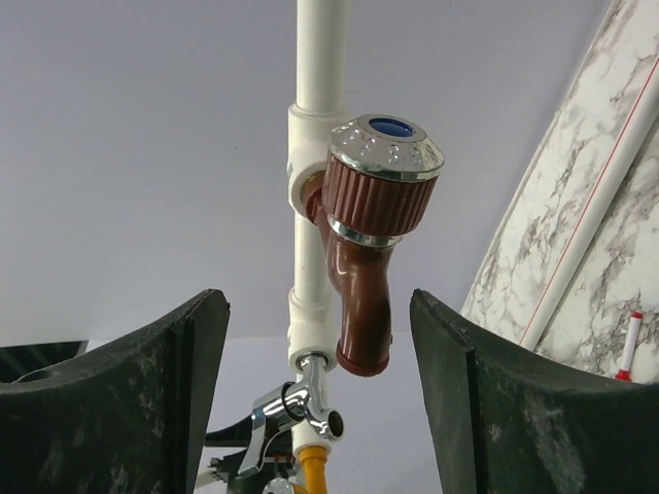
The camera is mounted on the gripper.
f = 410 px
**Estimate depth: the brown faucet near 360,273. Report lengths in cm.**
roughly 14.0 cm

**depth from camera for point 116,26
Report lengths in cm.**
roughly 49.7 cm

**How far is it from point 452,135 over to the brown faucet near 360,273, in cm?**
roughly 57.4 cm

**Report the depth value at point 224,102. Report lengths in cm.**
roughly 57.3 cm

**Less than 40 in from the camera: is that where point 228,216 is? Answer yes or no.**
yes

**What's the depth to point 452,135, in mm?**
roughly 649 mm

